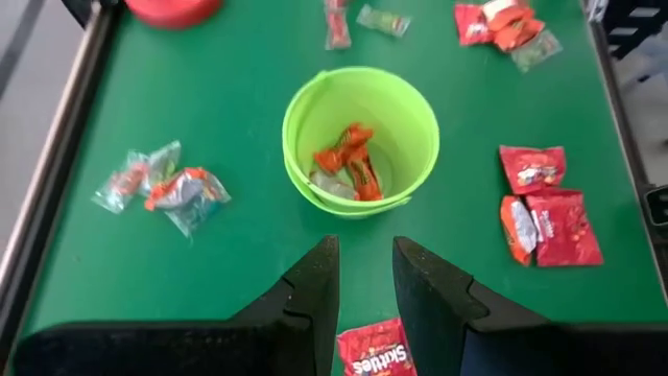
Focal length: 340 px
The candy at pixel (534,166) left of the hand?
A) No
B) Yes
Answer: A
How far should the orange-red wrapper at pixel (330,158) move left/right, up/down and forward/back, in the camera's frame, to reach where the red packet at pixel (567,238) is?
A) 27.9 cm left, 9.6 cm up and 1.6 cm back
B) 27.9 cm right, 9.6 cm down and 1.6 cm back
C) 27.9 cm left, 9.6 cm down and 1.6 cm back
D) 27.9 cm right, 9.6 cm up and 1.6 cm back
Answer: B
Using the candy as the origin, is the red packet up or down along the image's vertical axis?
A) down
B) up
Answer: A
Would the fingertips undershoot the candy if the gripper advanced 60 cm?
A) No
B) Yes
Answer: A
